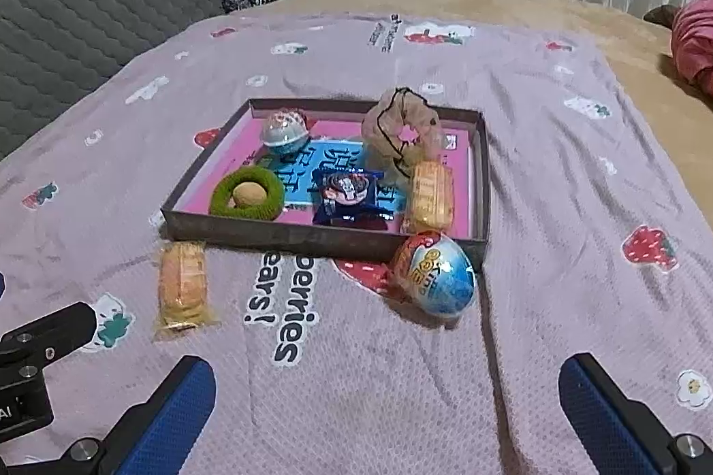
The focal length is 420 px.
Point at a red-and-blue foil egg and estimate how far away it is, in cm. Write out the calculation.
Pixel: (438, 273)
Edges: (400, 246), (470, 303)
Size in pixels = √((470 - 400)² + (303 - 246)²) = 90 px
Physical size ≈ 6.5 cm
Depth = focal length · physical size / size in pixels = 420 · 6.5 / 90 = 30.3 cm
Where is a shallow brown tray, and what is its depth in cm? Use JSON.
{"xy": [326, 239], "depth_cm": 34.9}
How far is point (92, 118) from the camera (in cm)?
53.9
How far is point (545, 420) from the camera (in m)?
0.235
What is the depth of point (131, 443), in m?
0.068
